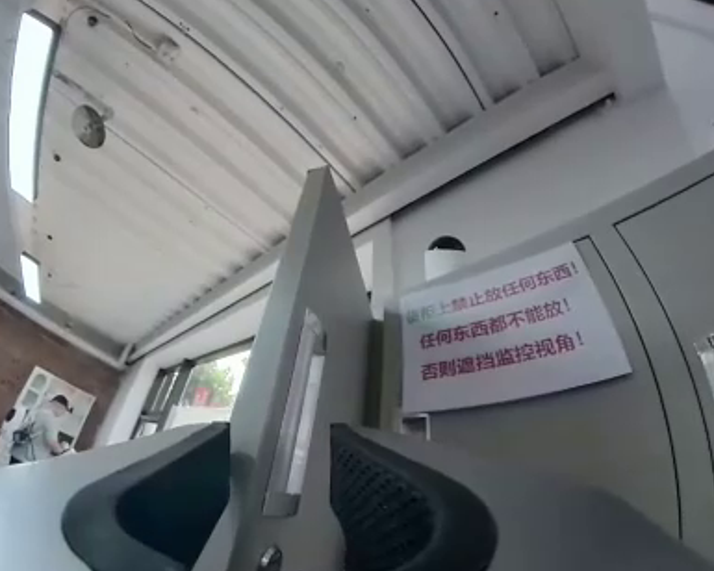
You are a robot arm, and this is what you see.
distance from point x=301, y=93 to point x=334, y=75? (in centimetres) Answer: 16.5
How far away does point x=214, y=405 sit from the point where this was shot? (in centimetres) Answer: 201.8
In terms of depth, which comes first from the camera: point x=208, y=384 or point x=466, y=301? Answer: point x=466, y=301
